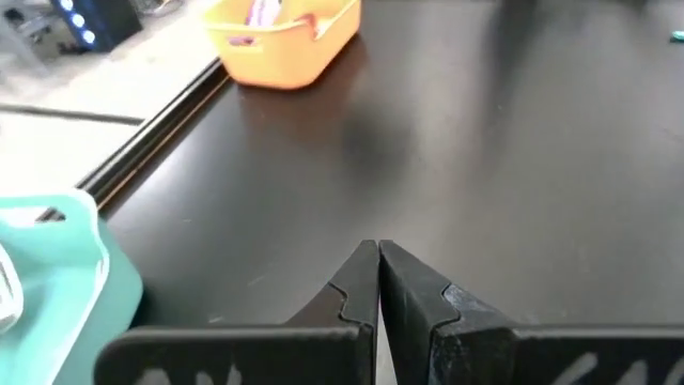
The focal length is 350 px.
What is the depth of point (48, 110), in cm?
219.6
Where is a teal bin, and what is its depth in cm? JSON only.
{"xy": [79, 277], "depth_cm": 25.8}
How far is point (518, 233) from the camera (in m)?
0.242
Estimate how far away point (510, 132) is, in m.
0.313
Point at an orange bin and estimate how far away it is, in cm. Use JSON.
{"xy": [291, 49], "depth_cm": 36.6}
